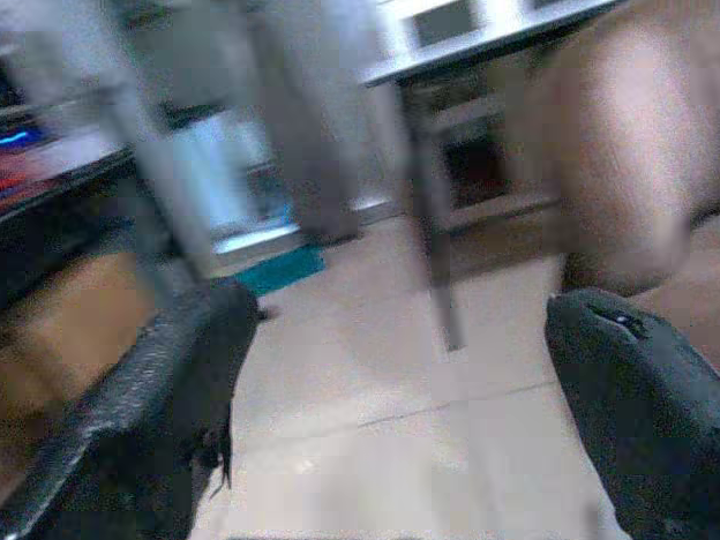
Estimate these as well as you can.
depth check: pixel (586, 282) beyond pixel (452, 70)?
No

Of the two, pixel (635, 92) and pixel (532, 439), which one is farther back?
Pixel (532, 439)

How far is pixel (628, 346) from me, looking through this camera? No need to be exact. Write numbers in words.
Three inches

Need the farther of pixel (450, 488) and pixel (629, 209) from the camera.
Pixel (450, 488)

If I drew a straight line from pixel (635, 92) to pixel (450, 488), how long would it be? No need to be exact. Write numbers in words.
Twenty-eight inches

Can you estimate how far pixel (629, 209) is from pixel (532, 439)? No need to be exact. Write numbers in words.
Twenty inches

